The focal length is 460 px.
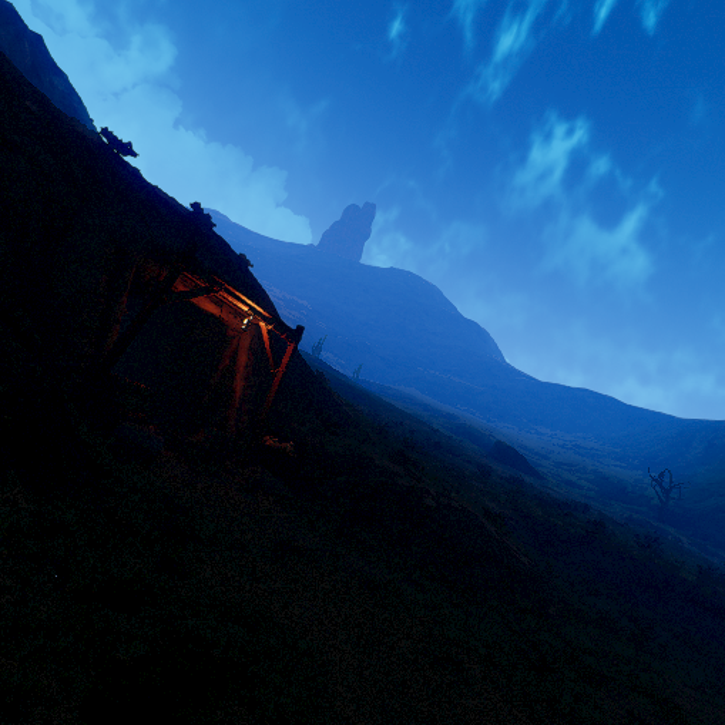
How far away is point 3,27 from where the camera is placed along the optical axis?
1229 inches

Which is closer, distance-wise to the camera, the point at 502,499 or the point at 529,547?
the point at 529,547

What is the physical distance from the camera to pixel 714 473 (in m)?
65.9

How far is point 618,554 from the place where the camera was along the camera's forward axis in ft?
77.8

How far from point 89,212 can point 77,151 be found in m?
2.05

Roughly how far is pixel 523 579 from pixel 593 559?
11.3 m

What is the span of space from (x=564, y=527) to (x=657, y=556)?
7.44 metres

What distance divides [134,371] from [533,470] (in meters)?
49.9

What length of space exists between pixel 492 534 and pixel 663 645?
6321 millimetres

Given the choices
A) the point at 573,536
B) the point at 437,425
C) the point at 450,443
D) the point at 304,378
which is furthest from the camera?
the point at 437,425

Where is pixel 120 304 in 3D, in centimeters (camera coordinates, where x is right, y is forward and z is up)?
(-632, 1166, 154)

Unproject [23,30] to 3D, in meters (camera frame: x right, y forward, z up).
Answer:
(-26.36, 33.31, 25.78)

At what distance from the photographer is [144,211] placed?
14684 mm

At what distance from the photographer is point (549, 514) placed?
2524cm

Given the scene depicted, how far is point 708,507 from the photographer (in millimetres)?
55760

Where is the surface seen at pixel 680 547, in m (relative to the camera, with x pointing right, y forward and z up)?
(26.32, 39.47, -15.26)

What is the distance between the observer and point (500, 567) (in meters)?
13.7

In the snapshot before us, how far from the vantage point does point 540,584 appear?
14.2 meters

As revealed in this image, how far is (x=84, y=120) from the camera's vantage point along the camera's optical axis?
43.2 m

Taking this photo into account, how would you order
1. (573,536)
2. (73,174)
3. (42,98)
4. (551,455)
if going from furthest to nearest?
(551,455), (573,536), (42,98), (73,174)

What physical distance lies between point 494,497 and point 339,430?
10274mm

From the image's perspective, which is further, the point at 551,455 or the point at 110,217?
the point at 551,455

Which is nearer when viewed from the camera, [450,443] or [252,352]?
[252,352]
